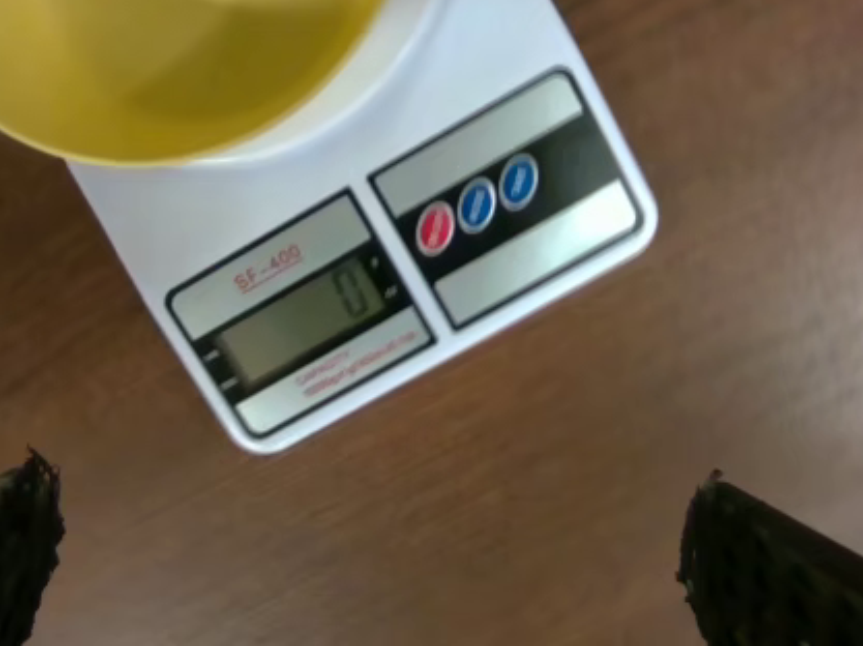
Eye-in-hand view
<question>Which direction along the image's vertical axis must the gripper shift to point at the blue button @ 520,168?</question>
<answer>Up.</answer>
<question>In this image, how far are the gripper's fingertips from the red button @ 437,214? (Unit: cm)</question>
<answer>Roughly 12.2 cm.</answer>
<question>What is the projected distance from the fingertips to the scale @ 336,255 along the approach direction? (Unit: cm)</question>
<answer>Roughly 11.7 cm.</answer>
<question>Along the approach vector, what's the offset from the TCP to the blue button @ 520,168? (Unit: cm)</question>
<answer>Roughly 12.4 cm.</answer>
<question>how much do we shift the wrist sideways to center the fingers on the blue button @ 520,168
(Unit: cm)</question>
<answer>4.2 cm right.</answer>
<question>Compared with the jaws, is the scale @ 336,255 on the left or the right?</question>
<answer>Left.</answer>
